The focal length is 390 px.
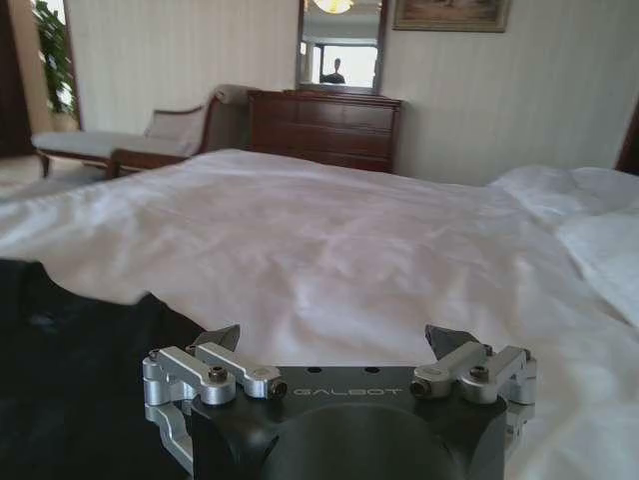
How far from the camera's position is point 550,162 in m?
2.904

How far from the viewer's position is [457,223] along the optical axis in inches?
30.18

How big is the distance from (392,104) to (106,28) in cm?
283.8

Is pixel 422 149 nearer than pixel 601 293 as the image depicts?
No

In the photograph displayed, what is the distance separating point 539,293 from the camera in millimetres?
533

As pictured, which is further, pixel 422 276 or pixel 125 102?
pixel 125 102

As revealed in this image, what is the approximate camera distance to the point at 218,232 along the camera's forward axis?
66.8 centimetres

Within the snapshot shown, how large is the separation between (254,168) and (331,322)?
2.774 ft

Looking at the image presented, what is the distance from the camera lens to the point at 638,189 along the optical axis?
3.422 ft

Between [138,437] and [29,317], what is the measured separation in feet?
0.712

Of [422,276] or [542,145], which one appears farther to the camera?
[542,145]

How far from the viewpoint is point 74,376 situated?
338 mm

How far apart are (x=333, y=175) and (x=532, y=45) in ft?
7.973

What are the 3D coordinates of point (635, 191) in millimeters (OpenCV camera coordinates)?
(840, -135, 1014)

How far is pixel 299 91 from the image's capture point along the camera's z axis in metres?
2.942

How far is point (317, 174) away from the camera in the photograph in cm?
118.7

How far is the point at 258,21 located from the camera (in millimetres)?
3205

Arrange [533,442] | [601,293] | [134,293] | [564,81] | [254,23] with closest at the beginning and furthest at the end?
[533,442], [134,293], [601,293], [564,81], [254,23]

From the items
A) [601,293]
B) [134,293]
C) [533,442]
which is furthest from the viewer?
[601,293]

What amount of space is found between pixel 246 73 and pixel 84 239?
314.6 centimetres

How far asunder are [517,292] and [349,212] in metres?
0.378

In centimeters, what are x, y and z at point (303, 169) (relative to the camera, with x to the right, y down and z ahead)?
(-3.7, -23.2, 123.8)

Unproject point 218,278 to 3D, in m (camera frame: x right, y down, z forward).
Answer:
(-0.127, 0.047, 0.515)
